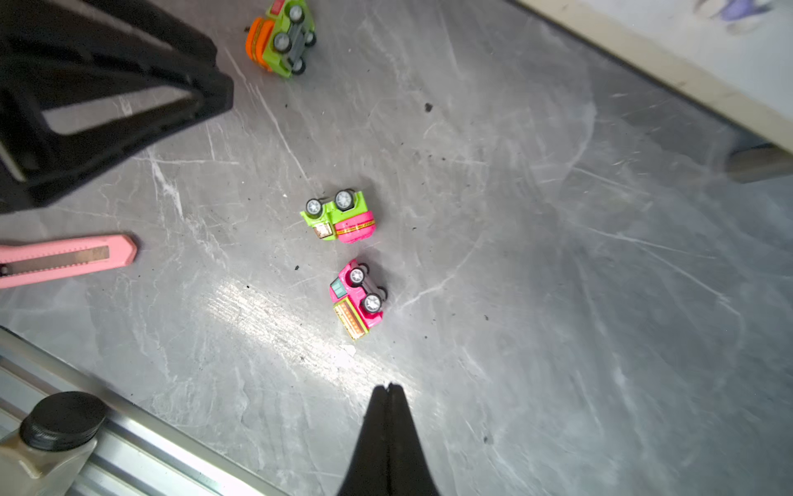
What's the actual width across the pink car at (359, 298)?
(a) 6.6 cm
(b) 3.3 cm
b

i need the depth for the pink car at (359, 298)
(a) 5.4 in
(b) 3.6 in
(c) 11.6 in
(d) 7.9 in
d

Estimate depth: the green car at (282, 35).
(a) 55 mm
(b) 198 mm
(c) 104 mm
b

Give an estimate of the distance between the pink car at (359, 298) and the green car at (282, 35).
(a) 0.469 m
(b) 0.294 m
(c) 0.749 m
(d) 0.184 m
d

